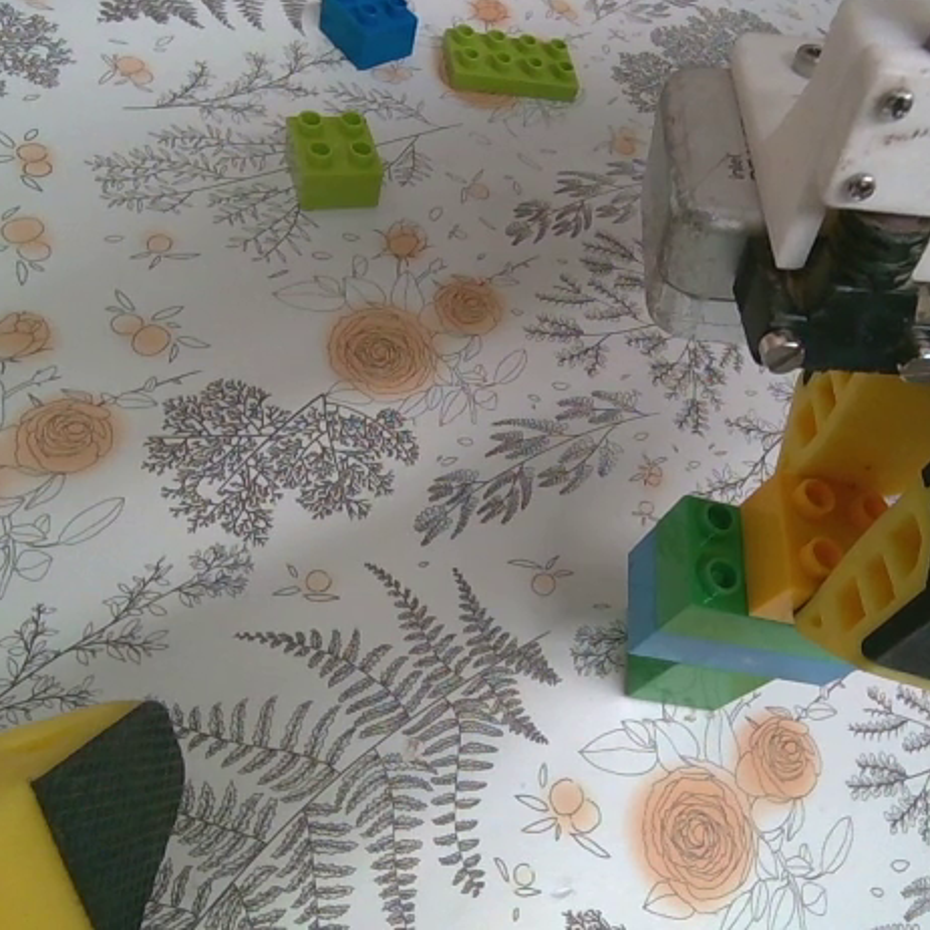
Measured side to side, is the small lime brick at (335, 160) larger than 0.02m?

yes

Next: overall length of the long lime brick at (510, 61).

approx. 0.066m

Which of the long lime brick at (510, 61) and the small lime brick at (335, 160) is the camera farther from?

the long lime brick

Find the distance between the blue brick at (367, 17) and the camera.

approx. 0.343m

